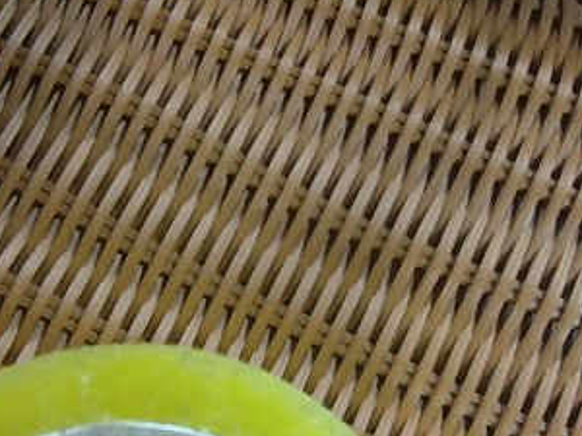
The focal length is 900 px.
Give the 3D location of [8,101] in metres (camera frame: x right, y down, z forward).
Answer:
(-0.063, -0.026, 0.201)

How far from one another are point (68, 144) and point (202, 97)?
3.2cm

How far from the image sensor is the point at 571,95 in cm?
20.8

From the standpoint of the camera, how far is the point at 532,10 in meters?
0.211

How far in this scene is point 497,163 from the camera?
0.206 metres

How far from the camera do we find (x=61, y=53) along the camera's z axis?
0.203 meters

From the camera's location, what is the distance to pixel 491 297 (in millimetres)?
201

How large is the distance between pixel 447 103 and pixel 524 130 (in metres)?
0.019

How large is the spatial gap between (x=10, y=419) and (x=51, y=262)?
0.057 m

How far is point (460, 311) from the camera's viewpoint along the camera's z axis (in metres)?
0.201

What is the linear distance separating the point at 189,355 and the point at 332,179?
0.230 ft

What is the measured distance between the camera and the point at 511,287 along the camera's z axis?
0.201 meters

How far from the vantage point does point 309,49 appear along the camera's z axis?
209 millimetres

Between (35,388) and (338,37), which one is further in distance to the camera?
(338,37)

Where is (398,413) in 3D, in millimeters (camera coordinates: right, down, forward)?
(24, 43, 198)

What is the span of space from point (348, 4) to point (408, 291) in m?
0.068

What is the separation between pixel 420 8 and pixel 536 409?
95 millimetres

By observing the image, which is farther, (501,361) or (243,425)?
(501,361)

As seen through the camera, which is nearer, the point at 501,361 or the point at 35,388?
the point at 35,388

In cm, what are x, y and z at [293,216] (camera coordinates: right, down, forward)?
(0.1, 0.0, 20.5)

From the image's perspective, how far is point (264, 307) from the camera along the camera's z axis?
0.200 m
